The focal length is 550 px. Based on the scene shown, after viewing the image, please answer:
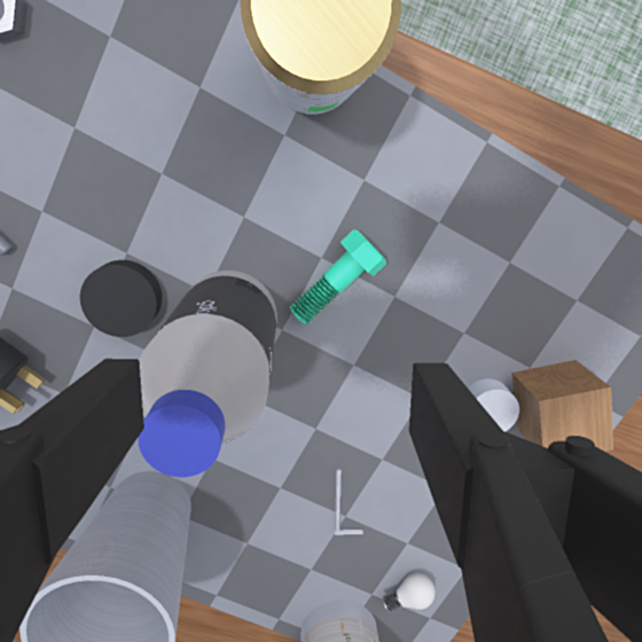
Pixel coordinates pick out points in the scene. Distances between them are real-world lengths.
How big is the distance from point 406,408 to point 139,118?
0.245 metres

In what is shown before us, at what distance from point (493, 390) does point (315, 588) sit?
20.6 cm

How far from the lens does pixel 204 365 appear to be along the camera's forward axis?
221mm

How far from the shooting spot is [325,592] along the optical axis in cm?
41.6

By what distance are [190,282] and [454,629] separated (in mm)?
340

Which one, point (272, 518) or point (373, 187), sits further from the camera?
point (272, 518)

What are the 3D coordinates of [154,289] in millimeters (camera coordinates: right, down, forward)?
(-99, -19, 325)

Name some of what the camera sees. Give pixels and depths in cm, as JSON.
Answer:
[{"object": "hex key", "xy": [338, 508], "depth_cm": 38.9}, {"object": "can", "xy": [319, 46], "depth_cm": 17.9}, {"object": "bolt", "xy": [339, 276], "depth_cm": 32.0}, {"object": "bottle", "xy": [206, 373], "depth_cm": 21.9}, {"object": "cap", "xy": [120, 298], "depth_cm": 32.4}, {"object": "cube", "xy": [563, 405], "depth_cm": 32.6}]

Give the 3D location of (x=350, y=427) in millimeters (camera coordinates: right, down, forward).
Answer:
(20, 73, 373)

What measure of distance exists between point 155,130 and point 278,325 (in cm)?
13.5

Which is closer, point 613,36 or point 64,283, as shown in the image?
point 64,283

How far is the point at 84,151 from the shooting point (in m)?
0.312

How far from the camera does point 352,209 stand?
32.8cm

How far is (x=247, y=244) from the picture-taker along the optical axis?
13.08 inches

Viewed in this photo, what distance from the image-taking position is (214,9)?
0.293 metres

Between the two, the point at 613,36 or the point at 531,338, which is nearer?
the point at 531,338

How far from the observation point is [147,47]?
297 mm

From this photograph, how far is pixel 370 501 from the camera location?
393 millimetres
